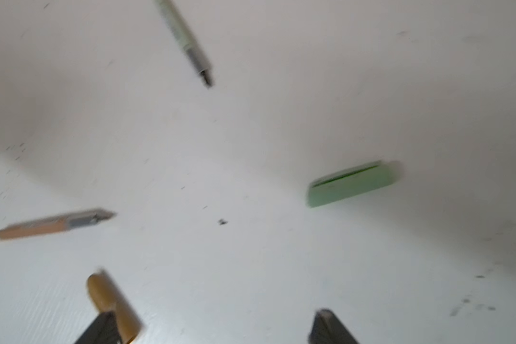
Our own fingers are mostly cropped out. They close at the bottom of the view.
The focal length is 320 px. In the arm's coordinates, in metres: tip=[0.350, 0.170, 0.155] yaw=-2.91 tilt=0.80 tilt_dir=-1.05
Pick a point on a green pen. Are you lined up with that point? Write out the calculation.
Green pen: pixel (183, 36)
Going straight down, the gripper lands at: (272, 287)
Gap right in the picture ≈ -0.074 m
Gap up in the picture ≈ 0.205 m
Picture right, in the arm's axes = (cos(yaw), sin(yaw)) = (cos(-2.91), sin(-2.91)) = (-0.973, -0.230)
Picture up, in the arm's axes = (-sin(yaw), cos(yaw)) = (0.230, -0.973)
Move = gap right × picture right + gap up × picture up = -0.074 × (-0.973, -0.230) + 0.205 × (0.230, -0.973) = (0.119, -0.182) m
Target = tip + move = (0.350, 0.170) + (0.119, -0.182) = (0.469, -0.012) m
Length of the move = √(0.119² + (-0.182)²) = 0.217 m
Lined up (within 0.02 m)? 0.217 ≥ 0.02, so no
